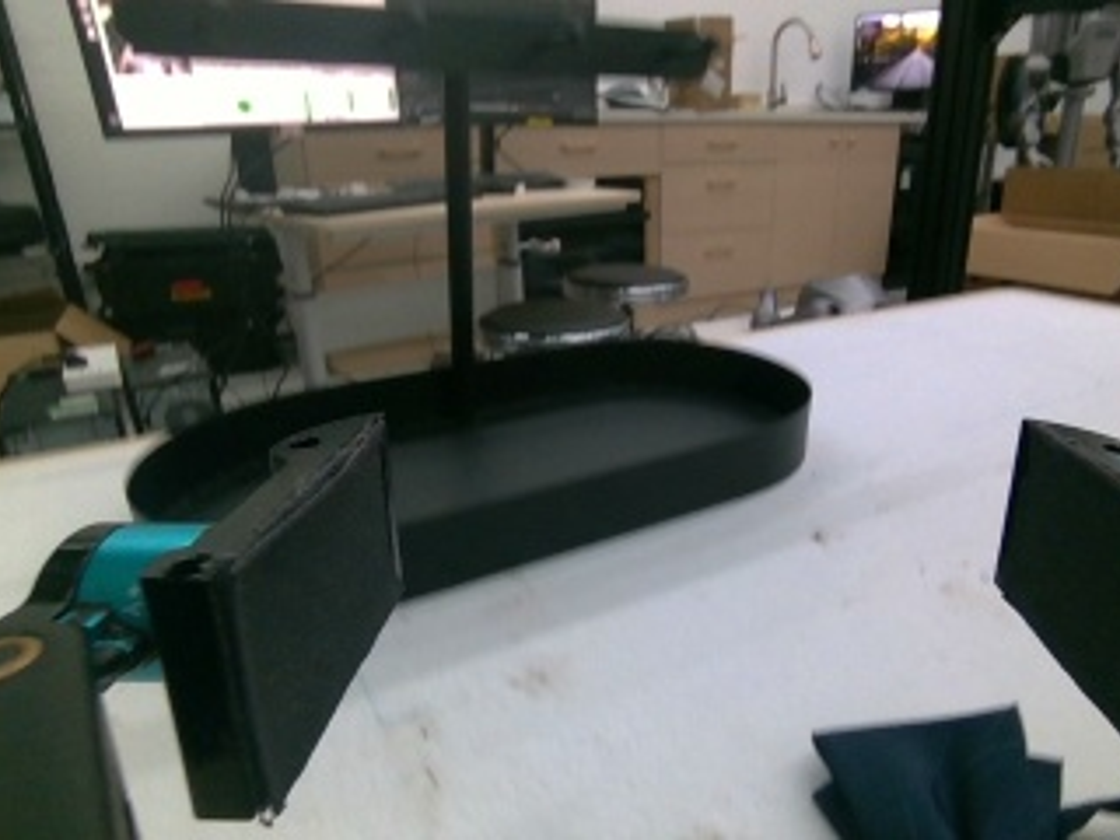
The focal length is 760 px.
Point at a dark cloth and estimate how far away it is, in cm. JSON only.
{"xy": [932, 771], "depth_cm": 17.1}
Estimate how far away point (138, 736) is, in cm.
19.9
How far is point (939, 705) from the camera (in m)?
0.209
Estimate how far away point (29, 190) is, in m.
2.654
